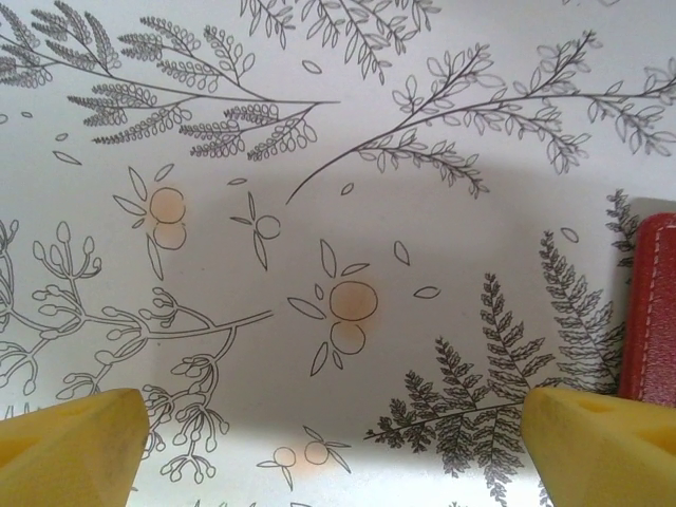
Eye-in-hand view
For this image, determine the depth of the point at (405,194). Tell me briefly.
=> Estimated at 108 mm.
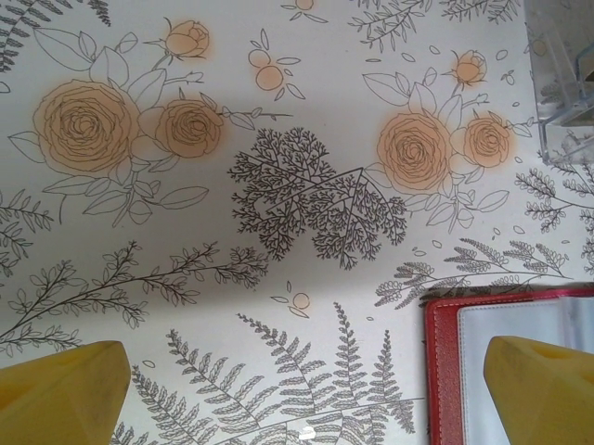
For this image, determine the depth of the point at (345,43). Tell me briefly.
=> Estimated at 174 mm.
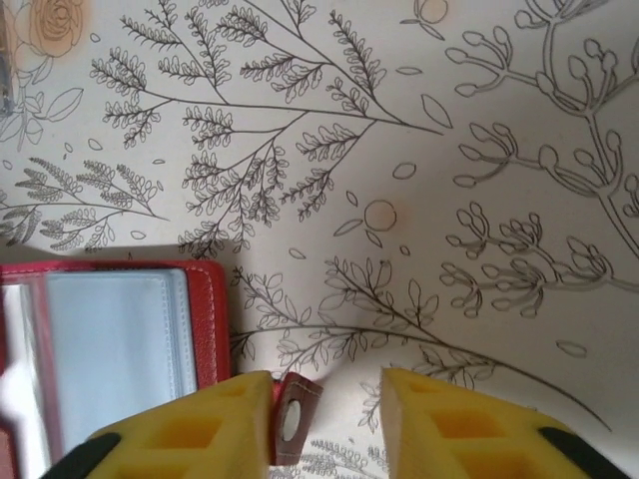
For this image, determine the depth of the point at (142,99). Tell me briefly.
=> Estimated at 131 mm.
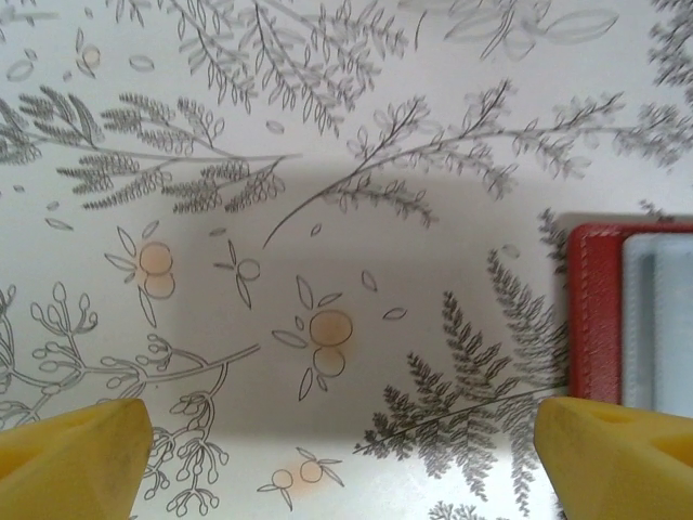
For this image, determine the depth of the point at (339,489). Tell me briefly.
=> Estimated at 126 mm.
